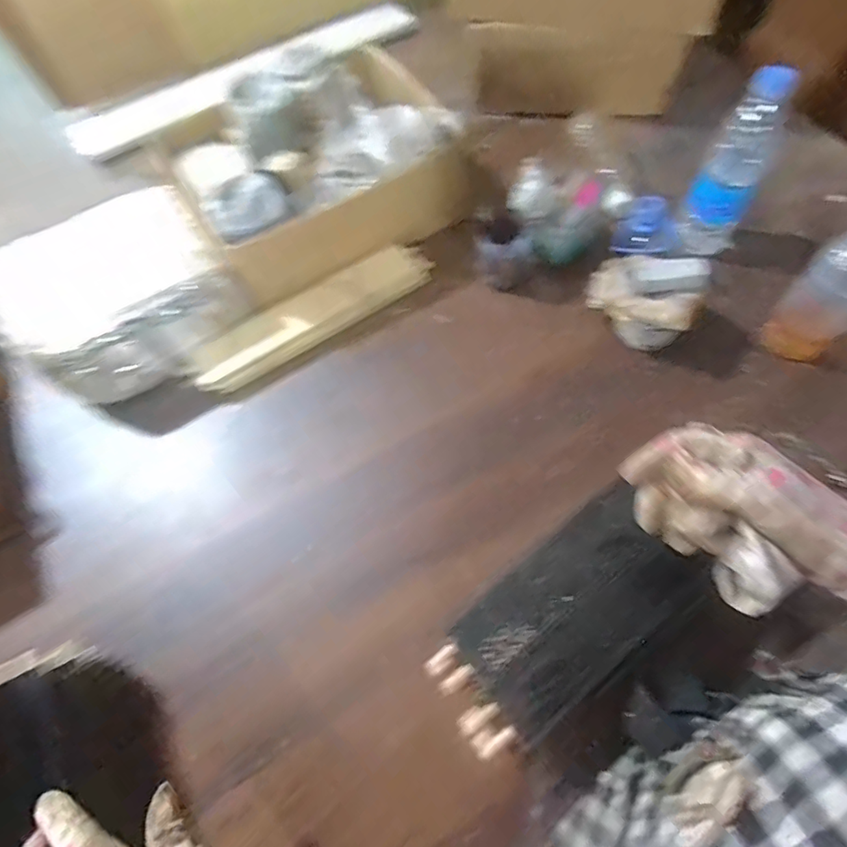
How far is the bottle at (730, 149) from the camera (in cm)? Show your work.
Edge pixels: (785, 64), (689, 255)
Physical size ≈ 25.3 cm
Size in pixels = √((785 - 689)² + (255 - 64)²) = 214 px
Focal length ≈ 510 px
Depth = focal length · physical size / size in pixels = 510 · 25.3 / 214 = 60.3 cm
